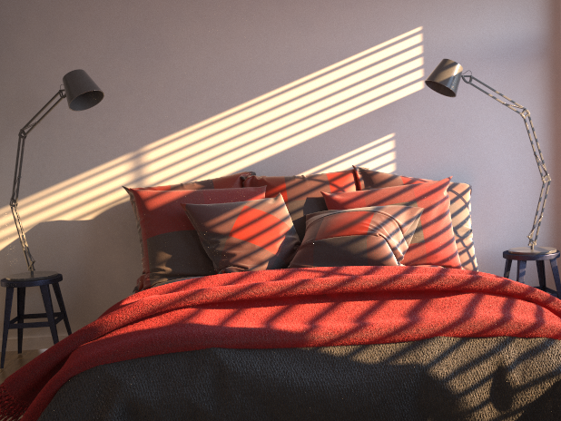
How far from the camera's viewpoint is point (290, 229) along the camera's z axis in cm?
437

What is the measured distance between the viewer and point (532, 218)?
505 centimetres

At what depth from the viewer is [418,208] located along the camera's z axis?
4289 mm

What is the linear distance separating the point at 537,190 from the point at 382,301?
2.38m

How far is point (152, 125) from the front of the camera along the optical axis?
497 centimetres

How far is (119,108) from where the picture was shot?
4957 mm

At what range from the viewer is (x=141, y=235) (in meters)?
4.64

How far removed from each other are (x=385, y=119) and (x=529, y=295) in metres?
2.16

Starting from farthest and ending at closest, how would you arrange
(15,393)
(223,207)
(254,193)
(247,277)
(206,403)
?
(254,193) > (223,207) > (247,277) > (15,393) > (206,403)

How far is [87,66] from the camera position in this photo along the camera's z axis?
4937mm

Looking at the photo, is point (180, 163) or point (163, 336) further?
point (180, 163)

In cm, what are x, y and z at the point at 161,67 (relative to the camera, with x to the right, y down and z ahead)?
(-71, -85, 494)

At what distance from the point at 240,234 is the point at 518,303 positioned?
163cm

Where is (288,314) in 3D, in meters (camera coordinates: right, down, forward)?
(0.03, 0.39, 3.00)

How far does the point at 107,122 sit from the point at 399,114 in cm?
178

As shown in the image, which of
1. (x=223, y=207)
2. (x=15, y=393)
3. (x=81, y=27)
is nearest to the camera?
(x=15, y=393)

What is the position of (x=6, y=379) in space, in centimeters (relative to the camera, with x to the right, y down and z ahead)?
(-100, 62, 302)

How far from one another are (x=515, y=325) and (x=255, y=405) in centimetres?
97

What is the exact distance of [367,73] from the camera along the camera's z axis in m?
4.97

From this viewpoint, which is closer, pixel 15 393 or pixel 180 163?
pixel 15 393

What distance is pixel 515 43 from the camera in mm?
4969

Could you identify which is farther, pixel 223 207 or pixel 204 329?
pixel 223 207

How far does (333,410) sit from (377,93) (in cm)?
271
